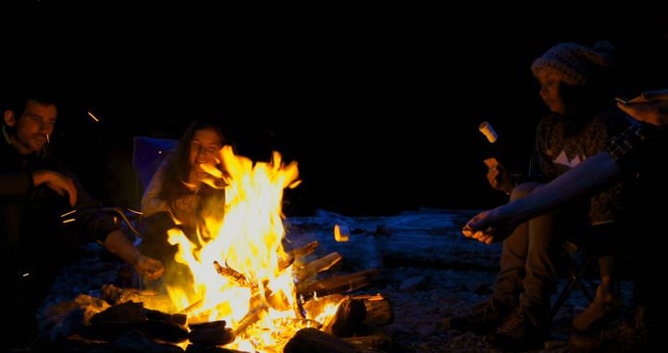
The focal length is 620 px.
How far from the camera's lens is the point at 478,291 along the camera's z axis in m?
5.61

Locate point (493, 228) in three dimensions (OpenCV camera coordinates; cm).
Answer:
(66, 21, 249)

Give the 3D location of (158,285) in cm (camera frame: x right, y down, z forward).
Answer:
(-139, 87, 503)

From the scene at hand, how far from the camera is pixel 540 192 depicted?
8.17 feet

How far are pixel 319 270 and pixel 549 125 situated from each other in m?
2.06

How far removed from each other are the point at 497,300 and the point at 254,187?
5.94 ft

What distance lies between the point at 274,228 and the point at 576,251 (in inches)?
80.9

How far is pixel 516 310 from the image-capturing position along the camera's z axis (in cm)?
361

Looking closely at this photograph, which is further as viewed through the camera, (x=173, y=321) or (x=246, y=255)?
(x=246, y=255)

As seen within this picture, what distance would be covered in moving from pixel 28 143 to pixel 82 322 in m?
1.55

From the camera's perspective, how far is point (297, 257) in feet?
15.5

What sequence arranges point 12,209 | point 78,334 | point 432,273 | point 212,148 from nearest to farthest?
1. point 78,334
2. point 12,209
3. point 212,148
4. point 432,273

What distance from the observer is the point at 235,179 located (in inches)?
176

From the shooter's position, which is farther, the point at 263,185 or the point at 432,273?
the point at 432,273

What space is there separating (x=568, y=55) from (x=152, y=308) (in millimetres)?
3207

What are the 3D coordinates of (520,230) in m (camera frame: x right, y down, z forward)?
(1.16, 0.34, 3.76)

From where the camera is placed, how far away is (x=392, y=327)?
13.9 ft

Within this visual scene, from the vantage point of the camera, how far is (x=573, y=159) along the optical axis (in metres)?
4.11

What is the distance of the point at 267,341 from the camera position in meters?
3.62

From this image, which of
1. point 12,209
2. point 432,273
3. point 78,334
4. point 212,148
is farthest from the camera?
point 432,273

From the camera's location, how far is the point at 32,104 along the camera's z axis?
4.26m

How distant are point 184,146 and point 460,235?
10.6 ft

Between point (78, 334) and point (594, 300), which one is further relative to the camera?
point (594, 300)
